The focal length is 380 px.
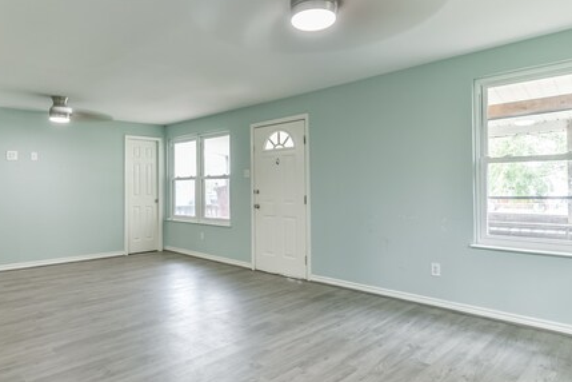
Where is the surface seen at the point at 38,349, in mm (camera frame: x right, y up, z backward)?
(-1862, -1184, -2622)

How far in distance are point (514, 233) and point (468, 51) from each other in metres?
1.67

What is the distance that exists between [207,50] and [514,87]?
2.72 meters

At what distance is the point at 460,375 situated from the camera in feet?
8.47

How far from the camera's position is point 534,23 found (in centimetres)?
315

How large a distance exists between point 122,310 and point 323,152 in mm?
2934

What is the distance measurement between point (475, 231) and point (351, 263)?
1364 millimetres

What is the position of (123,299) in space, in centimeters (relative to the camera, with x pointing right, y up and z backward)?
(-177, -117, -389)

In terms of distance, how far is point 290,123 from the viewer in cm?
517

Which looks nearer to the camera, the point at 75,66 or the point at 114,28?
the point at 114,28

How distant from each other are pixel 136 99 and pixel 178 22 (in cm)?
256

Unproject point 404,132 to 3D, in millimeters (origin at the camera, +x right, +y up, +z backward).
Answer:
(1207, 608, -4161)

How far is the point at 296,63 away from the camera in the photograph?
3783 mm

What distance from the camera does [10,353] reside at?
8.29 ft

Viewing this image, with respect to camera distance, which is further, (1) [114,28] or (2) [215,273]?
(2) [215,273]

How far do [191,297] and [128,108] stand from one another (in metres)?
3.11

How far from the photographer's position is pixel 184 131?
6679 millimetres

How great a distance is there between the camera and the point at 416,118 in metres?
4.07

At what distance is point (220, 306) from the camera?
379 centimetres

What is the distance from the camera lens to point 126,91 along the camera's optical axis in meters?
4.52

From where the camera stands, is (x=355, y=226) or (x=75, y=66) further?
(x=355, y=226)

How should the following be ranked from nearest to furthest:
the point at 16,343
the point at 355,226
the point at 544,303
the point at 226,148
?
1. the point at 16,343
2. the point at 544,303
3. the point at 355,226
4. the point at 226,148

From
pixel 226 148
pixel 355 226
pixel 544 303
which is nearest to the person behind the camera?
pixel 544 303
